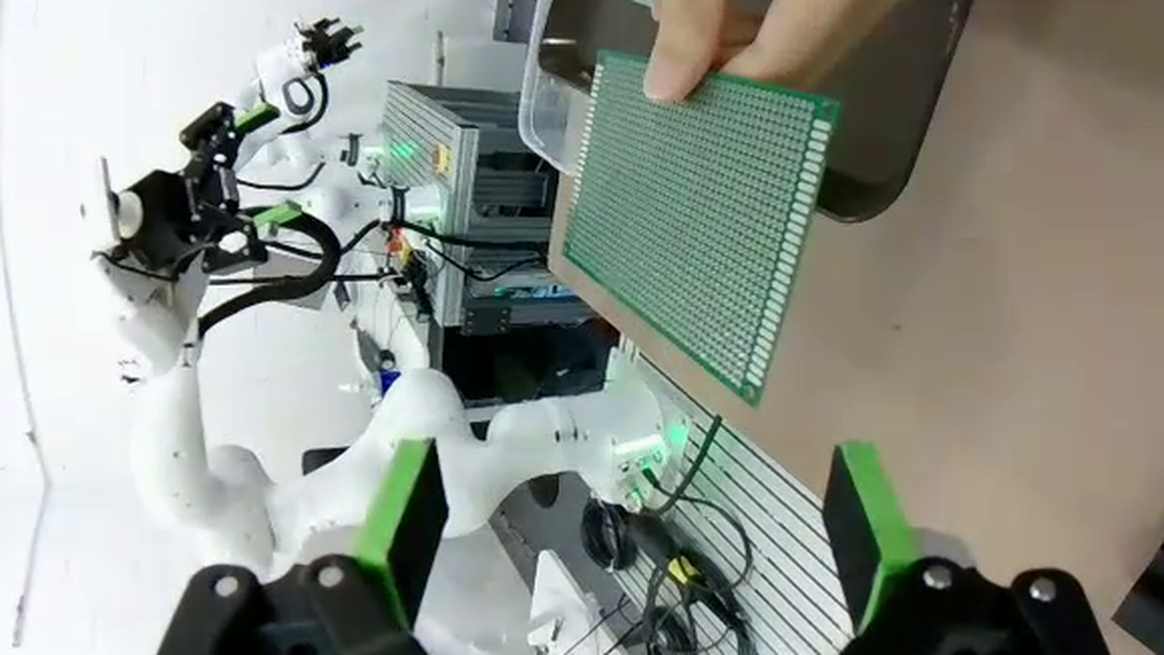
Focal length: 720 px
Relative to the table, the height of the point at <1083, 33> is 0 millimetres.
